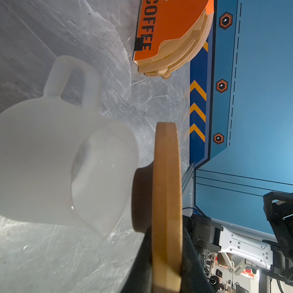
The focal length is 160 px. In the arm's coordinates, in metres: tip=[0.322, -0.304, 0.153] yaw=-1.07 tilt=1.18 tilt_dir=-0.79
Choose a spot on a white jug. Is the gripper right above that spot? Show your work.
White jug: pixel (39, 157)
Spot straight below the gripper: (139, 230)
Offset right in the image ≈ -0.012 m
Offset up in the image ≈ 0.040 m
Image right, in the arm's axes = (cos(yaw), sin(yaw)) = (cos(-1.07), sin(-1.07)) = (0.480, -0.877)
Image up, in the arm's axes = (-sin(yaw), cos(yaw)) = (0.877, 0.480)
Move = offset right × image right + offset up × image up = -0.012 × (0.480, -0.877) + 0.040 × (0.877, 0.480) = (0.029, 0.030) m
Target = tip + move = (0.322, -0.304) + (0.029, 0.030) = (0.351, -0.274) m
Distance to move = √(0.029² + 0.030²) = 0.042 m
Lined up (within 0.02 m)? 0.042 ≥ 0.02, so no
